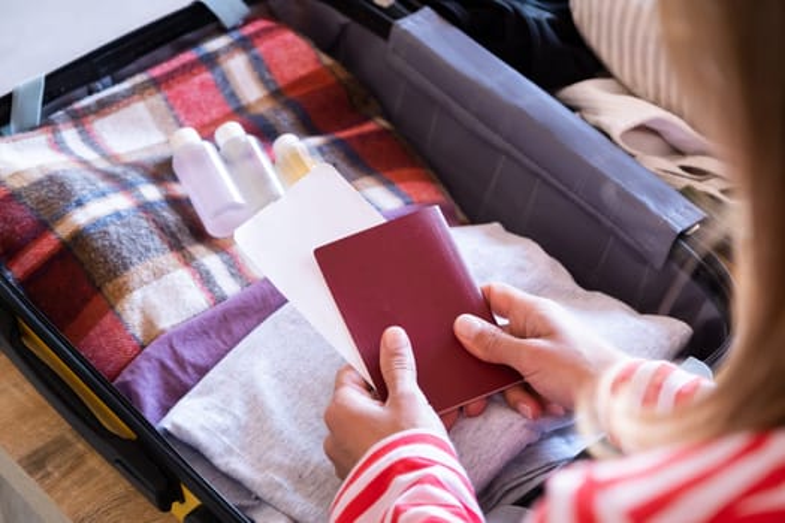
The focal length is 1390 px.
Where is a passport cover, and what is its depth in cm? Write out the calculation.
Position in the image: (413, 302)
Opposite edges: (362, 230), (479, 396)
Size in pixels = sqrt((479 - 362)**2 + (396 - 230)**2) = 203 px
Actual size ~ 12.9 cm
Depth = focal length * actual size / size in pixels = 1390 * 12.9 / 203 = 88.3 cm
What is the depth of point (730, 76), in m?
0.549
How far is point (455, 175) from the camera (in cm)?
107.0
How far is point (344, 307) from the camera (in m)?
0.885
